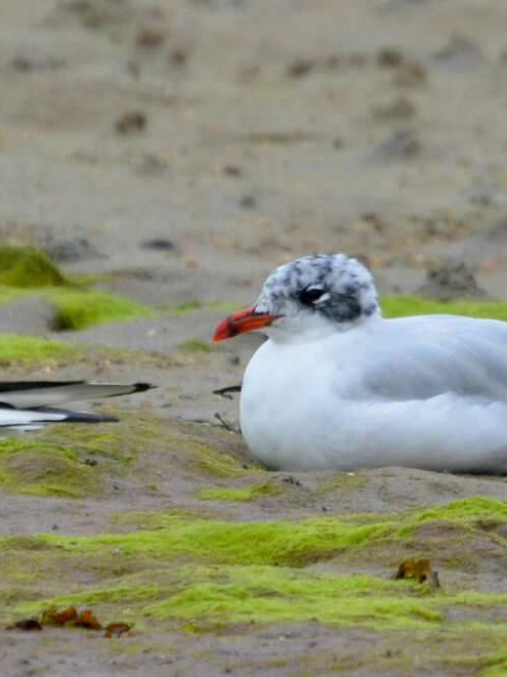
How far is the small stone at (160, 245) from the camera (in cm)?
1240.6
